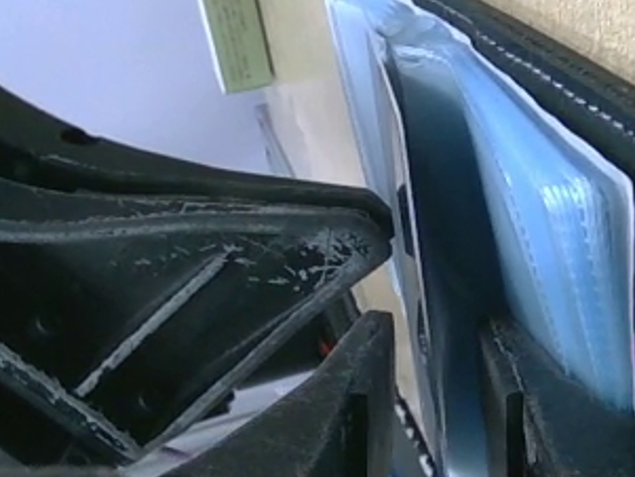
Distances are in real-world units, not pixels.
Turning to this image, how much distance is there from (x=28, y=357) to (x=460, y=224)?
11.4 centimetres

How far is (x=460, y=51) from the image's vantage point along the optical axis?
0.141 meters

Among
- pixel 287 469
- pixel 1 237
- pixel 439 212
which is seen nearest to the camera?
pixel 287 469

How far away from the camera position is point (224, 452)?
88 millimetres

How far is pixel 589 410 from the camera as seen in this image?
9.3 cm

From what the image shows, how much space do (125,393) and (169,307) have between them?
2.5cm

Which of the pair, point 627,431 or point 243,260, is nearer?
point 627,431

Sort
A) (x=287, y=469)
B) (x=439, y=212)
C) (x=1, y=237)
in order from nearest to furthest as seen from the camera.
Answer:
1. (x=287, y=469)
2. (x=439, y=212)
3. (x=1, y=237)

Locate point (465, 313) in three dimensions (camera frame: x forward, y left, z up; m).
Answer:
(0.150, -0.027, -0.014)

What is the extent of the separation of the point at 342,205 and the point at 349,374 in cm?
8.5

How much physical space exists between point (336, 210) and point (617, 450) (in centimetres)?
11.5

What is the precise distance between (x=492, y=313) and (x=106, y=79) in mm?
631

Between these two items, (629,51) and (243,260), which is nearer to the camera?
(629,51)

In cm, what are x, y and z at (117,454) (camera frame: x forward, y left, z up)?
(20.9, 4.8, -5.2)

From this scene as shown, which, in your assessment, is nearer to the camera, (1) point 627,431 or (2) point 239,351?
(1) point 627,431

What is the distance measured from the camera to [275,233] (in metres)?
0.189

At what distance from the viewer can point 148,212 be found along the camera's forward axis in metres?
0.190

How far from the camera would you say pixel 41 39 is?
69.9 cm

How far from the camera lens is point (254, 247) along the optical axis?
0.627 feet

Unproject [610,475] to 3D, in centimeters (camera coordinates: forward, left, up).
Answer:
(7.2, -2.7, -2.2)

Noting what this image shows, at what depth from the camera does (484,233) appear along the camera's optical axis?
14.1cm

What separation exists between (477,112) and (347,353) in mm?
46

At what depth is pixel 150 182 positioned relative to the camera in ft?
0.660
